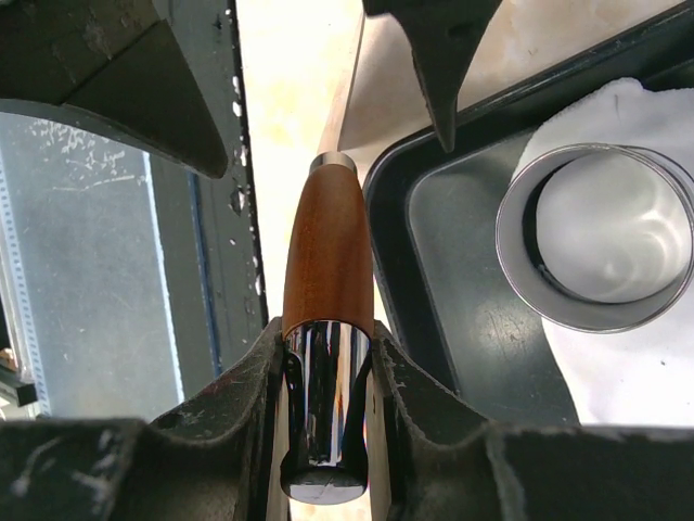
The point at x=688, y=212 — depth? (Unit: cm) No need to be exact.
~16 cm
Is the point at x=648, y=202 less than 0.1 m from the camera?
no
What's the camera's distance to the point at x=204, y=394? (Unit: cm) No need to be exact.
~9 cm
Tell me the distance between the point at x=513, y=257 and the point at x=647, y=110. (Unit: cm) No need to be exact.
~8 cm
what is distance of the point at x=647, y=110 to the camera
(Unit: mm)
~182 mm
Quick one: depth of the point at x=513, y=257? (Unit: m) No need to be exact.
~0.21 m
